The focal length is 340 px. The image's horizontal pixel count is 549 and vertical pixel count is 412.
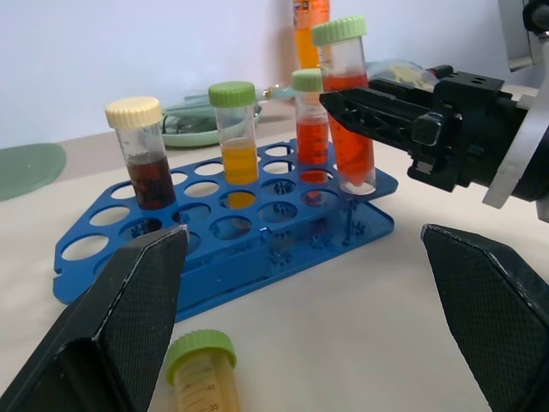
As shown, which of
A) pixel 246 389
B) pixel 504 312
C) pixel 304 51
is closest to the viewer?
pixel 504 312

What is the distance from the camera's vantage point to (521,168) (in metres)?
0.161

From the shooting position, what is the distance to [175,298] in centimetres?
8.9

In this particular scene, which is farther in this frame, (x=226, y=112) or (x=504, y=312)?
(x=226, y=112)

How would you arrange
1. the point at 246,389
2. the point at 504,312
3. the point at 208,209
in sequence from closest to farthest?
the point at 504,312
the point at 246,389
the point at 208,209

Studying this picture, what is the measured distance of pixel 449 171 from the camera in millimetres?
190

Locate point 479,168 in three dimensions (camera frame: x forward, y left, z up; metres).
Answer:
(0.181, -0.109, 0.020)

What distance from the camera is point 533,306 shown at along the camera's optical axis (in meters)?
0.061

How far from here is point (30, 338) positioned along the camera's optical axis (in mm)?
207

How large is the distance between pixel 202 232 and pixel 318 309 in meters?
0.092

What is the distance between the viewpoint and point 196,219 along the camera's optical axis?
0.248 metres

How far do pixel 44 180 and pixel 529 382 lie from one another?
497 mm

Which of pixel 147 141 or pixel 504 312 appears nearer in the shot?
pixel 504 312

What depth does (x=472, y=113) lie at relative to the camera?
170mm

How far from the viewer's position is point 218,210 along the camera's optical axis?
24.3cm

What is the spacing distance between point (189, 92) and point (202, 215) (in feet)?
1.485

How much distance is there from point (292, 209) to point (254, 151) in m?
0.057

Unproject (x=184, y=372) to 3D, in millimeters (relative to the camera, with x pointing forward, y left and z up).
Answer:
(160, 42, -78)

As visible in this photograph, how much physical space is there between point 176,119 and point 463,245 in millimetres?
488

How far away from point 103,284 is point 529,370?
0.262 ft

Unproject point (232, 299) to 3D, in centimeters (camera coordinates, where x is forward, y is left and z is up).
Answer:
(23.6, 2.8, -6.4)

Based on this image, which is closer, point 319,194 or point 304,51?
point 319,194

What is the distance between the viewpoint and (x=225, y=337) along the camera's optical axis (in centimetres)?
17.4
